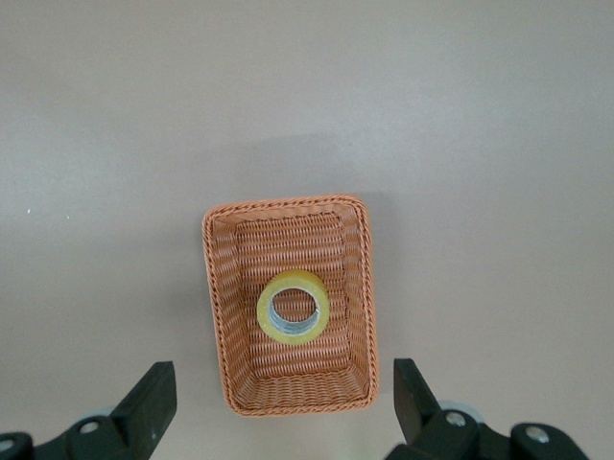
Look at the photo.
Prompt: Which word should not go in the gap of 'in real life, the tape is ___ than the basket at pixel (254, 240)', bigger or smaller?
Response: bigger

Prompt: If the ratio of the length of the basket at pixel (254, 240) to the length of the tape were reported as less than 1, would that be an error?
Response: yes

